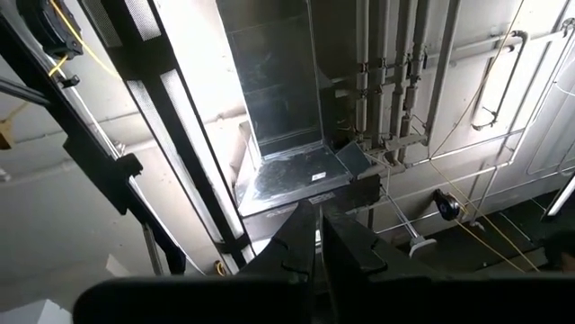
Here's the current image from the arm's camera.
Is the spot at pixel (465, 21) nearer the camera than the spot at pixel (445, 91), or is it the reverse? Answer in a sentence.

The spot at pixel (465, 21) is nearer the lens.

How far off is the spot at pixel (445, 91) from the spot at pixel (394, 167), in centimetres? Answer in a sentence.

They're about 83 centimeters apart.

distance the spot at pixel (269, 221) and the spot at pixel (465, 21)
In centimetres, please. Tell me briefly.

Around 227 centimeters, point to point.

